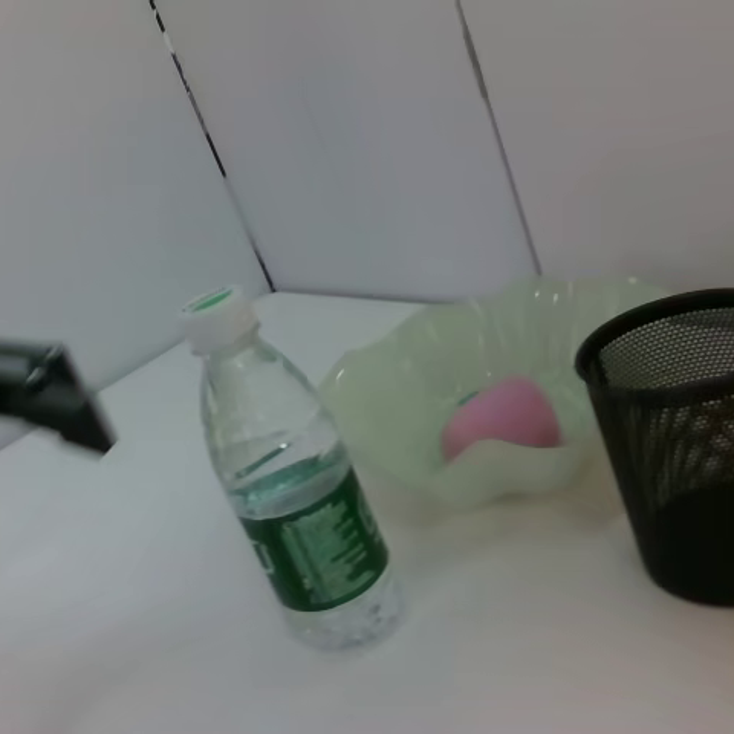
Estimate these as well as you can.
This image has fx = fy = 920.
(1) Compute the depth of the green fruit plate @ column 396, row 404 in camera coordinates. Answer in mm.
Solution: I'd estimate 593 millimeters.
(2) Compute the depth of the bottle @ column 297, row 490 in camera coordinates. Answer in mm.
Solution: I'd estimate 406 millimeters.
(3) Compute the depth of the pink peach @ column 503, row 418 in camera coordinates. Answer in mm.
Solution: I'd estimate 486 millimeters.
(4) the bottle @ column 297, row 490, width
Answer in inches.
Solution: Close to 2.3 inches.
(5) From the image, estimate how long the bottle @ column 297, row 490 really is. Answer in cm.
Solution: My estimate is 17.8 centimeters.
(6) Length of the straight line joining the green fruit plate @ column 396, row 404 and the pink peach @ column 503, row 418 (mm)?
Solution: I'd say 115 millimeters.
